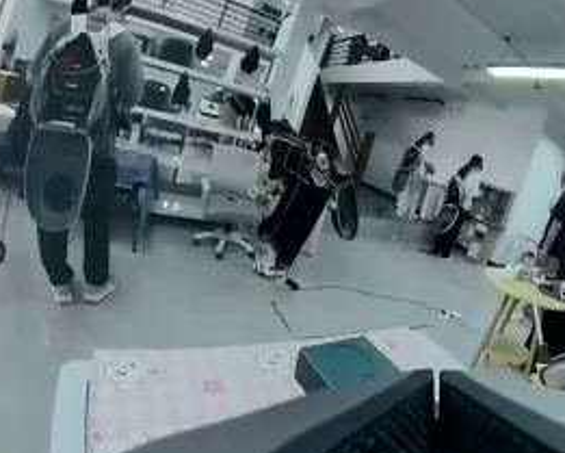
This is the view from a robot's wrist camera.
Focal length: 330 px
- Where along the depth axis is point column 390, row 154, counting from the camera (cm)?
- Roughly 523.8 cm.
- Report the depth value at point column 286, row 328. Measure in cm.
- It's about 216.0 cm away.
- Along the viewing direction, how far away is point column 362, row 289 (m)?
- Roughly 2.886 m.
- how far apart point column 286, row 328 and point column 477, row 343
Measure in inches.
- My estimate is 58.7 in.
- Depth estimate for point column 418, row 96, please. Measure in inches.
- Around 190.9 in.
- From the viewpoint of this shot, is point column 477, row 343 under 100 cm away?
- No
